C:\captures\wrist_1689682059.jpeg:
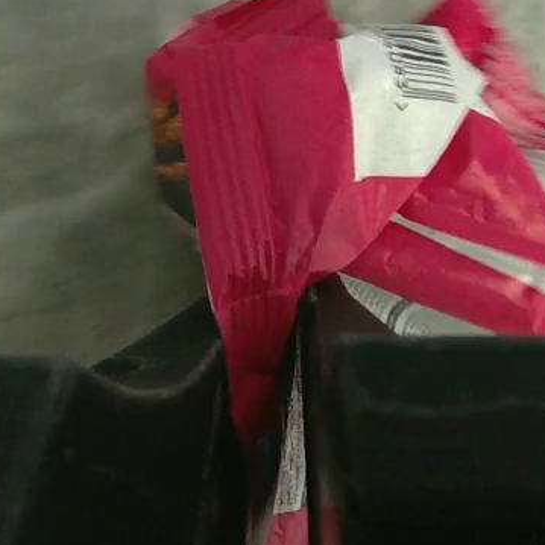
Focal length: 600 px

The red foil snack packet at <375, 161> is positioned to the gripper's right.
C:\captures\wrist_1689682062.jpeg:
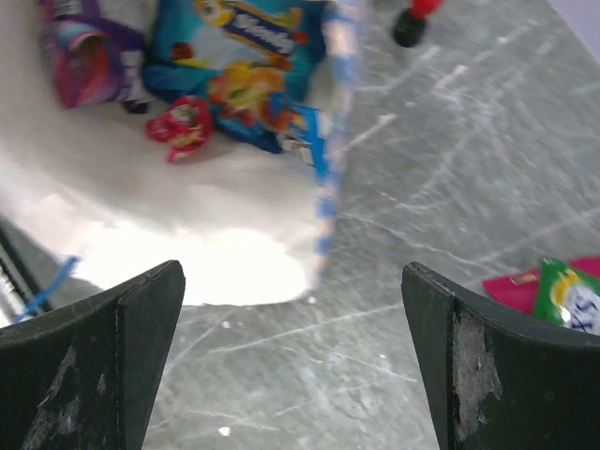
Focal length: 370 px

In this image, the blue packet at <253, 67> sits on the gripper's left.
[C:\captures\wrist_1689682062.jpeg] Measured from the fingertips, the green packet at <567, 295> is 35.1 centimetres away.
